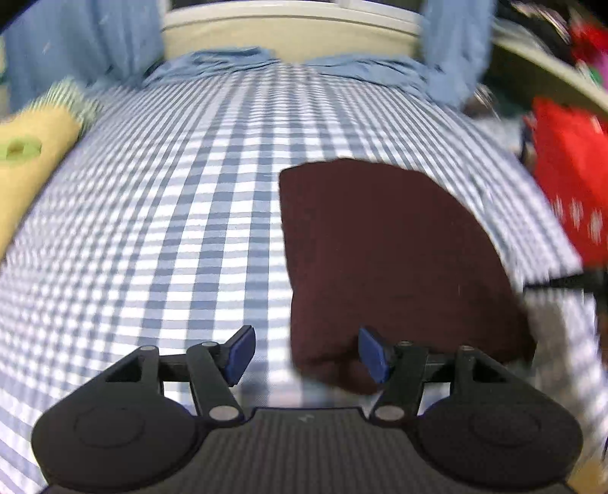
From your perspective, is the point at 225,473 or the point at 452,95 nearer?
the point at 225,473

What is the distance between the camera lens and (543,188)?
48.1cm

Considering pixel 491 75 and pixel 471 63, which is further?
pixel 491 75

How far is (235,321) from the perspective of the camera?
0.290 m

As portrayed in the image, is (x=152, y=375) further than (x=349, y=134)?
No

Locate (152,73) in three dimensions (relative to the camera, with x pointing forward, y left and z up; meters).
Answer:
(0.787, 0.608, 0.736)

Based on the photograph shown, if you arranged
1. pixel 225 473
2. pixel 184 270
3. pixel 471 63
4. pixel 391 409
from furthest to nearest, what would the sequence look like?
pixel 471 63
pixel 184 270
pixel 391 409
pixel 225 473

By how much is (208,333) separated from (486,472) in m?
0.284

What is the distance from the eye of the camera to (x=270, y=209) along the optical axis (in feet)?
1.307

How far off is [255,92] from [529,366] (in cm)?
87.6

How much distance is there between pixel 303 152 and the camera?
49.9 cm

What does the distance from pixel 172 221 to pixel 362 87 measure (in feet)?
2.544

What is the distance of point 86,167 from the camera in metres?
0.457

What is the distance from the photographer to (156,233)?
14.00 inches

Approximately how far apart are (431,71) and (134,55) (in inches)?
43.52

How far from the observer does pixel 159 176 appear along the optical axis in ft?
1.430

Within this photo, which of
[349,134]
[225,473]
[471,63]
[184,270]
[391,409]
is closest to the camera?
[225,473]

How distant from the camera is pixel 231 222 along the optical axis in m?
0.377

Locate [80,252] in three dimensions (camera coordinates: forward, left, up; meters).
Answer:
(0.324, 0.345, 0.016)

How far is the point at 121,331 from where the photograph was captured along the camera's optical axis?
265 mm

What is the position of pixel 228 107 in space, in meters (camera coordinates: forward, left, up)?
(0.625, 0.204, 0.397)

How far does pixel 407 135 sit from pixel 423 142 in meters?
0.040

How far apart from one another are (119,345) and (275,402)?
18.5 cm
